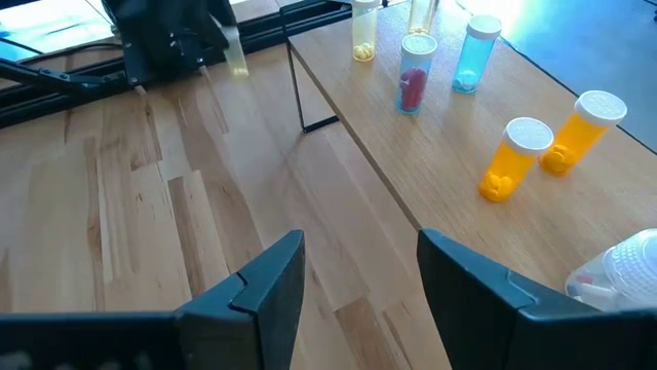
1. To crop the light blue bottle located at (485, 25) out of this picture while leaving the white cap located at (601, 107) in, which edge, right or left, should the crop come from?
Left.
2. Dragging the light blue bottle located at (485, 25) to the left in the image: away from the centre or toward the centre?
Toward the centre.
